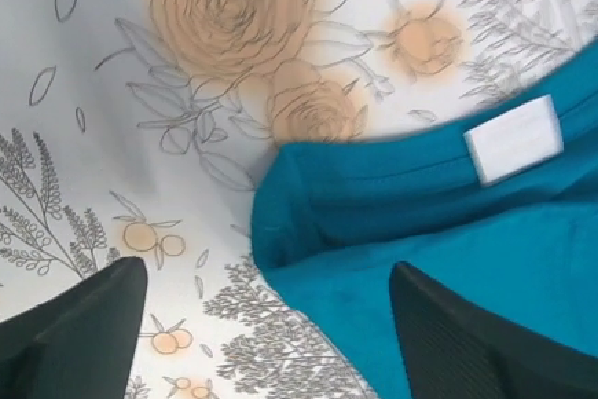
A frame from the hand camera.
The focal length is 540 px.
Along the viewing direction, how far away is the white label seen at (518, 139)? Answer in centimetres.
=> 16.9 centimetres
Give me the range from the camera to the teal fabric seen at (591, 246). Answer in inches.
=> 7.5 inches
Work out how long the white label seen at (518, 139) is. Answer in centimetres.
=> 2.8 centimetres
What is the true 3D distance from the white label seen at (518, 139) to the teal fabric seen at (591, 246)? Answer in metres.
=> 0.055 metres
